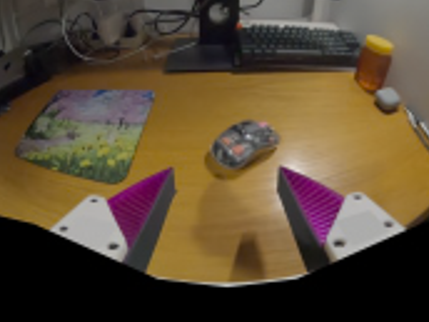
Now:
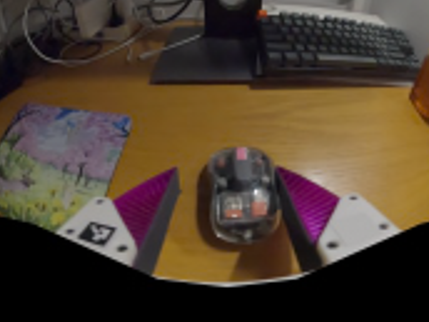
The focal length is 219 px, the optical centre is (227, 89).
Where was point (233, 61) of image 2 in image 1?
[220, 58]
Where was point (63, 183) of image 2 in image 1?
[107, 130]
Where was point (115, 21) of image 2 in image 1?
[130, 33]
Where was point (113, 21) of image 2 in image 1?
[128, 33]
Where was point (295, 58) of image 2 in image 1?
[260, 53]
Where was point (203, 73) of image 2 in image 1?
[200, 65]
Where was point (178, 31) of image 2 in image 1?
[179, 40]
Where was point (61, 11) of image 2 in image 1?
[81, 23]
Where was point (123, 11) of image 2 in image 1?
[136, 26]
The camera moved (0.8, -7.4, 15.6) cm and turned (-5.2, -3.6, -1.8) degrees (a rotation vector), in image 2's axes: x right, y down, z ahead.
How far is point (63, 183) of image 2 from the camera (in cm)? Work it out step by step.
Same point in image 1: (107, 130)
Lens distortion: too large to triangulate
Depth: about 17.5 cm
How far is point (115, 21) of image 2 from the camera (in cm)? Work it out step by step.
Same point in image 1: (130, 33)
Lens distortion: too large to triangulate
Depth: about 43.3 cm
